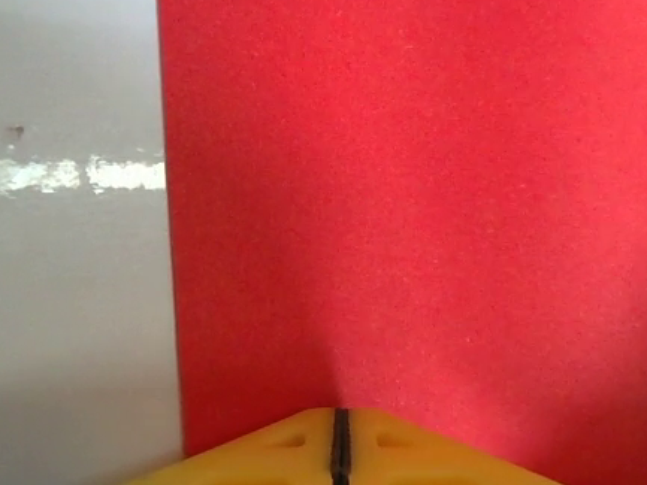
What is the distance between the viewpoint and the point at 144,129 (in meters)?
0.067

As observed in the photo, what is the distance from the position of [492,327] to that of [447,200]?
0.077ft

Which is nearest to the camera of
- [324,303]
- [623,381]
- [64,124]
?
[64,124]

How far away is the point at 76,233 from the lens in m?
0.065

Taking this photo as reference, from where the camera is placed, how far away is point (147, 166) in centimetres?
6.9

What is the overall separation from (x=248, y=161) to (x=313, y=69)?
15 millimetres

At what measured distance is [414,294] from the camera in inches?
3.60

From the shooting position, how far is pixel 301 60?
0.077 metres

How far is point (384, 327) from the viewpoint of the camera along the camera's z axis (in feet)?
0.298

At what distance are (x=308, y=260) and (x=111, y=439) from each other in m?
0.034

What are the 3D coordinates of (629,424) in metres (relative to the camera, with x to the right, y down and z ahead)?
(0.058, 0.035, 0.112)

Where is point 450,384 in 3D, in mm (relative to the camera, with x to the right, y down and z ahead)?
(21, 23, 98)

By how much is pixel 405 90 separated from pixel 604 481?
0.085m

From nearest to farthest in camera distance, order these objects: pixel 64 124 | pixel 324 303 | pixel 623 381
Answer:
pixel 64 124, pixel 324 303, pixel 623 381

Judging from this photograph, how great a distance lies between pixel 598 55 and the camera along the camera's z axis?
0.302 feet

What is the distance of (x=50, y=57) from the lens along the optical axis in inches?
2.35

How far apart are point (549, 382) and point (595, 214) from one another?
0.101ft

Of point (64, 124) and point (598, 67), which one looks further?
point (598, 67)

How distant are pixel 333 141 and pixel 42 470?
0.176 feet

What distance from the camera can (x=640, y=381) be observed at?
0.110 m

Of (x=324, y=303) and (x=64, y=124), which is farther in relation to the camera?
(x=324, y=303)

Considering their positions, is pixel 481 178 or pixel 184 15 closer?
pixel 184 15

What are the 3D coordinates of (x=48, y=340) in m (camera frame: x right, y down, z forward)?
(-0.030, 0.011, 0.066)
